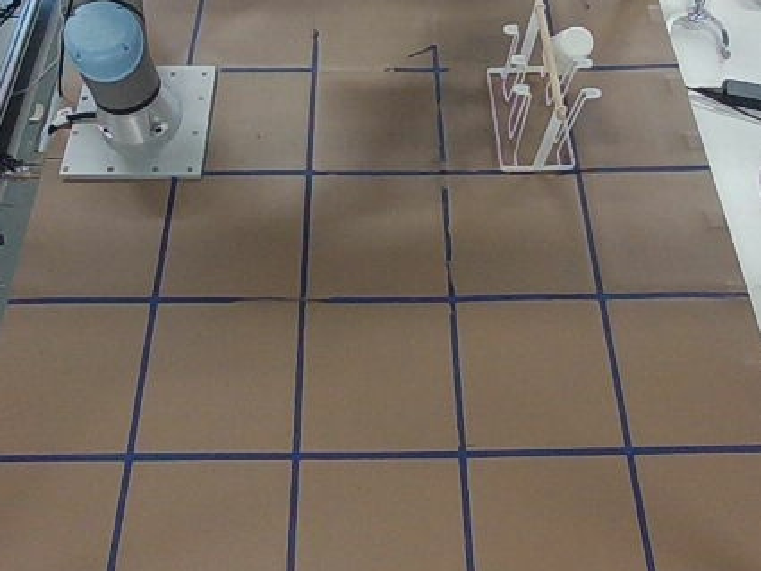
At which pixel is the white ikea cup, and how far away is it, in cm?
(572, 47), 112.6 cm
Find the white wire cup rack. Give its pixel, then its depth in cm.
(527, 140), 119.6 cm
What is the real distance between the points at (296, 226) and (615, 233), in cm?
53.9
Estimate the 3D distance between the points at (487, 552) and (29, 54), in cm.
213.9
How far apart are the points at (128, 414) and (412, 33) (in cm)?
87.8
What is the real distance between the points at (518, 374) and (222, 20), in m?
0.904
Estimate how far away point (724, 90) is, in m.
1.342
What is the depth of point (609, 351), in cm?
101.4
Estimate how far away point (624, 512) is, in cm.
90.2
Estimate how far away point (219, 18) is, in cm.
136.6
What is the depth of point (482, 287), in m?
1.066
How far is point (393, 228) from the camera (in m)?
1.127
